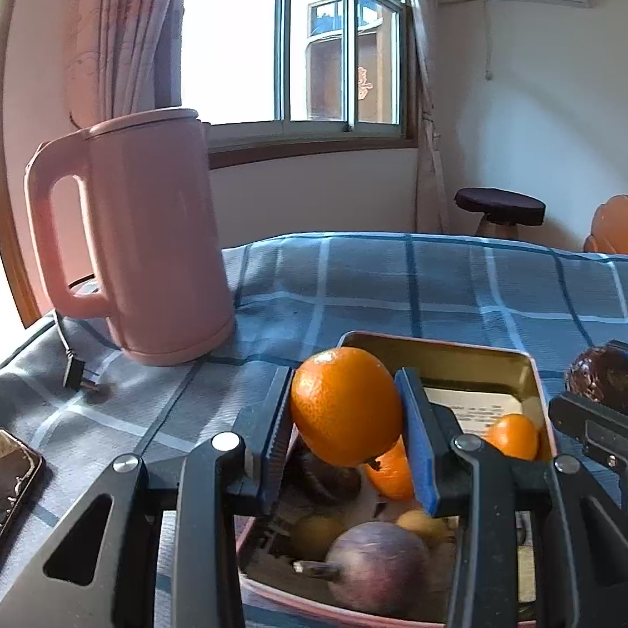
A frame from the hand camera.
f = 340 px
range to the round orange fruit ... 4 inches.
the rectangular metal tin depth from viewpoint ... 10 inches.
